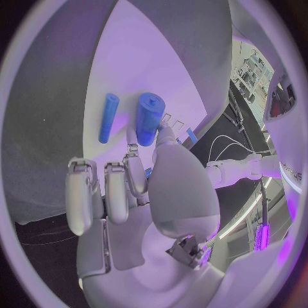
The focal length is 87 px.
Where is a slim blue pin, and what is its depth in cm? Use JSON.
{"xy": [107, 117], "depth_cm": 7.9}
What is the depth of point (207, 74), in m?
0.13
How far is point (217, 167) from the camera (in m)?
0.35
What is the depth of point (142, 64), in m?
0.07
